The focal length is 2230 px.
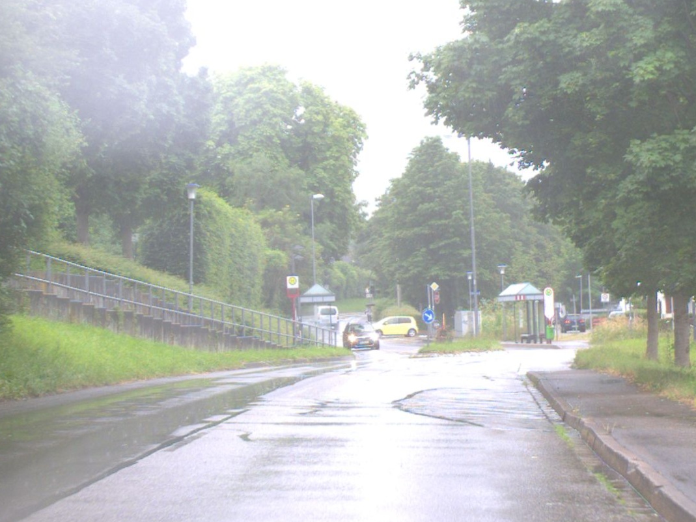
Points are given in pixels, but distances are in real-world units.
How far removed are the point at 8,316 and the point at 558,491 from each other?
1866 centimetres

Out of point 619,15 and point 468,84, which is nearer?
point 619,15

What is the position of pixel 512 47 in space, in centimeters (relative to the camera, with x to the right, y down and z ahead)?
(233, -301, 3168)

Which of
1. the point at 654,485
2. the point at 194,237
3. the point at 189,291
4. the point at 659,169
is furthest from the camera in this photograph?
the point at 194,237

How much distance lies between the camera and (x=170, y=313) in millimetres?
54358

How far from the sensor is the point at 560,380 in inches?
1393

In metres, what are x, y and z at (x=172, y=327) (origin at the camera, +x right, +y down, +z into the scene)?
(-4.27, 1.62, 54.41)

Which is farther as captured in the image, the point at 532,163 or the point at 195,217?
the point at 195,217

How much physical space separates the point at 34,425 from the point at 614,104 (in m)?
8.98

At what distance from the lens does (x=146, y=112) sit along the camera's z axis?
173ft

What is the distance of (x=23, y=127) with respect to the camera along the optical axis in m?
30.6

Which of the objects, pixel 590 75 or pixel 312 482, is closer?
pixel 312 482

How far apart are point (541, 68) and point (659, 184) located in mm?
2908

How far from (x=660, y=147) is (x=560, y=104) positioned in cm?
237

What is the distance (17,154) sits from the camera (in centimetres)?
2909

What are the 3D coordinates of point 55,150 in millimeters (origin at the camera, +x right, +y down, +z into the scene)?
(-4296, -1604, 32651)

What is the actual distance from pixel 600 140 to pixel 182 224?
49621 mm

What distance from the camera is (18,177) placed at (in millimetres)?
31409

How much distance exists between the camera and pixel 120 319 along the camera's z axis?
49.2 m

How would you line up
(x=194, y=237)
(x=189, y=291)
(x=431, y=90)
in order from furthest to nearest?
1. (x=194, y=237)
2. (x=189, y=291)
3. (x=431, y=90)

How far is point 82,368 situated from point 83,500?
20249mm

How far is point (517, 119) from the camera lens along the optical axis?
108 feet

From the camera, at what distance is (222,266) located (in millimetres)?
79501
